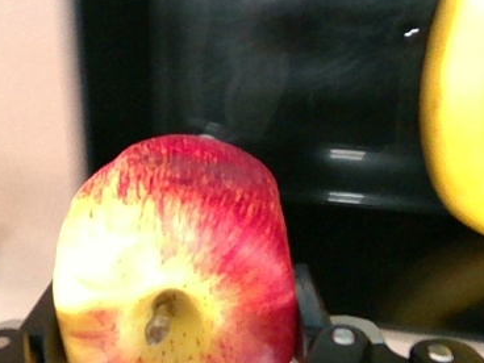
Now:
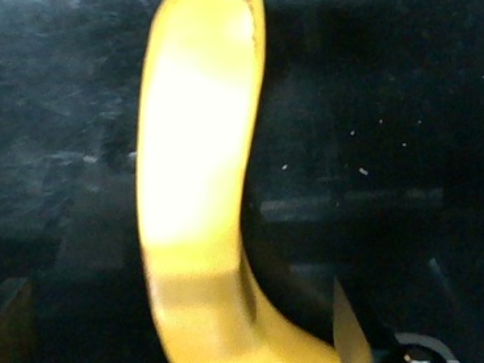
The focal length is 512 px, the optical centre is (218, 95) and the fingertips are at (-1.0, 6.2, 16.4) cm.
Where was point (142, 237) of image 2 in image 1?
[441, 82]
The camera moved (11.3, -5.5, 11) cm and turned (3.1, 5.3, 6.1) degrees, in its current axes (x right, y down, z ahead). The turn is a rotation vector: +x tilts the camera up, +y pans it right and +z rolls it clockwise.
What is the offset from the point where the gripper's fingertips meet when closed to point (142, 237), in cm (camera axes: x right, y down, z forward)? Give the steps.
Same point in image 1: (441, 82)
Lens distortion: small
With the camera's turn undone = (441, 82) rotated by (-3.1, -5.3, -6.1) degrees = (385, 89)
Disparity in x = 385 − 142 = 243 px
Pixels from centre = 385 − 218 = 167 px
Depth = (focal length × move right − pixels from centre × move ahead) ÷ disparity = (512 × 11.3 − 167 × 11) ÷ 243 = (5785.6 − 1837) ÷ 243 = 3948.6 ÷ 243 = 16.2 cm
Right of the camera = (x − centre x) × depth ÷ focal length = (142 − 218) × 16.2 ÷ 512 = -2.4 cm
Down from the camera = (y − centre y) × depth ÷ focal length = (237 − 95) × 16.2 ÷ 512 = 4.5 cm
Offset = (right, down, depth) − fingertips = (-2.4, 4.5, 16.2) − (-1.0, 6.2, 16.4) = (-1.4, -1.7, -0.2) cm
Between the fingers? maybe
